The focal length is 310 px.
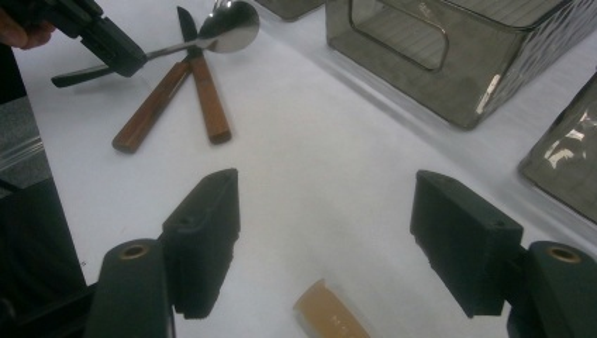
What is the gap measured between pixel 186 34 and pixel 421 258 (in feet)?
0.93

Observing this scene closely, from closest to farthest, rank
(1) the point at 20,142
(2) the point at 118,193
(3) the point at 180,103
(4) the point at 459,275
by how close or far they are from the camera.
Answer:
(4) the point at 459,275, (2) the point at 118,193, (3) the point at 180,103, (1) the point at 20,142

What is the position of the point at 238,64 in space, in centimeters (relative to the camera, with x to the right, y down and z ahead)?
(-5.3, -9.6, 27.6)

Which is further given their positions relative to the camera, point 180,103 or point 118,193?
point 180,103

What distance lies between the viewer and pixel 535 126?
209 mm

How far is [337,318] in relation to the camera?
139 millimetres

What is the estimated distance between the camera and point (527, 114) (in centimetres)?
21.6

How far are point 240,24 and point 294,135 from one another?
0.375 ft

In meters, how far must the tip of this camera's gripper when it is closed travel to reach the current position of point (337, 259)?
0.07

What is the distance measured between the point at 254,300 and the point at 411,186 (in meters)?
0.12

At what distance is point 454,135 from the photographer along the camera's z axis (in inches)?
8.28

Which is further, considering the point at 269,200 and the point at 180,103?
the point at 180,103

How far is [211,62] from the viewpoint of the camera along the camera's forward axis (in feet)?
0.92

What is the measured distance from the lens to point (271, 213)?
0.19m

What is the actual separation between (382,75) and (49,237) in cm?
30.8

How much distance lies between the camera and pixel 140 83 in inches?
10.62

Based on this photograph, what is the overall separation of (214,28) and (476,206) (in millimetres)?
252

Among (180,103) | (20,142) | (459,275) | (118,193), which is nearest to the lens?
(459,275)

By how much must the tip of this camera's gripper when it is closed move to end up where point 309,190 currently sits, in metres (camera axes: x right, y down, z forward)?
(-0.002, 0.005, 0.082)

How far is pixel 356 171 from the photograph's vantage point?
0.20 meters

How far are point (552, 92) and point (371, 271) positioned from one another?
0.20 metres

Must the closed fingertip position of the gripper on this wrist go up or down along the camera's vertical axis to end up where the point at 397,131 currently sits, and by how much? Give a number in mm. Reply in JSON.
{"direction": "up", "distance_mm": 36}

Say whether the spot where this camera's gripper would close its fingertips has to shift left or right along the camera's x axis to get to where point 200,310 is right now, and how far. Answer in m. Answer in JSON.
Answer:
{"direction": "left", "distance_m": 0.032}

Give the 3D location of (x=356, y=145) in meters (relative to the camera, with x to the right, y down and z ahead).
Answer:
(0.041, -0.017, 0.212)

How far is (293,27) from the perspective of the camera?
0.991 feet

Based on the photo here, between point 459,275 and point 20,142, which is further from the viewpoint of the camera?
point 20,142

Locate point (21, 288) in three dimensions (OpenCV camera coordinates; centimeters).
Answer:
(-20.8, 8.9, 22.9)
